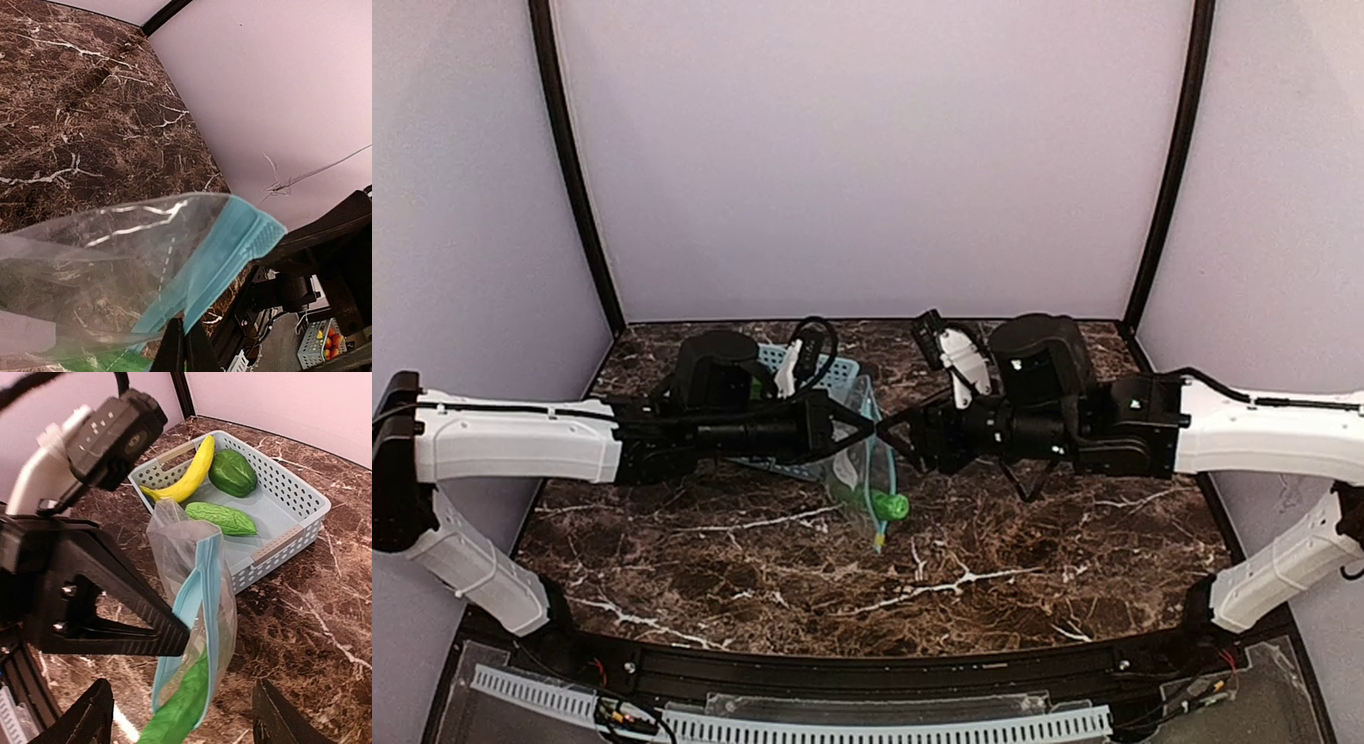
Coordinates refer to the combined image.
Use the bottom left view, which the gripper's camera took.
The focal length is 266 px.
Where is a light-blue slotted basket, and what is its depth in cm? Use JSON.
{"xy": [305, 500], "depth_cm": 35.9}
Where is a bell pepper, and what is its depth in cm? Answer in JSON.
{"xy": [233, 471], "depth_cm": 43.7}
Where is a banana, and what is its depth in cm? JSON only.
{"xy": [194, 479], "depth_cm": 44.3}
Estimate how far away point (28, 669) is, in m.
0.373
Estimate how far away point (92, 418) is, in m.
0.109
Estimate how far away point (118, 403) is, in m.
0.105
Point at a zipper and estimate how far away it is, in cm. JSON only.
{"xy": [209, 581], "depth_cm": 12.0}
